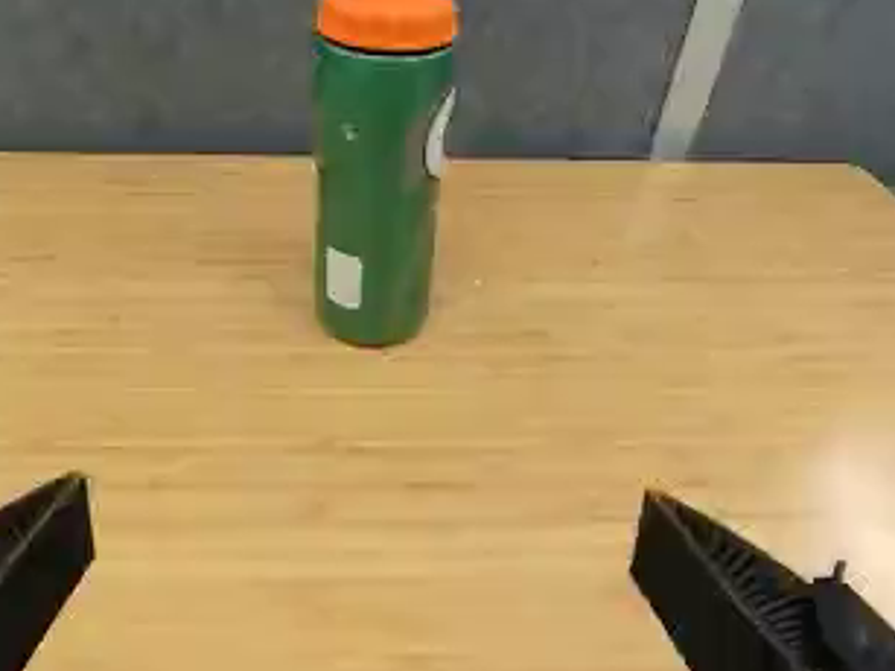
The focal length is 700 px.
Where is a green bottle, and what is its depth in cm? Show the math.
Location: (371, 185)
Endpoints: (313, 150), (444, 150)
Size in pixels = 444 - 313 = 131 px
Real size ≈ 6.9 cm
Distance from the camera = focal length × real size / size in pixels = 700 × 6.9 / 131 = 36.9 cm
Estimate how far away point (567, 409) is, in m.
0.404
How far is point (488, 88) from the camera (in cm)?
63.0
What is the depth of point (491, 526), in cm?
34.2
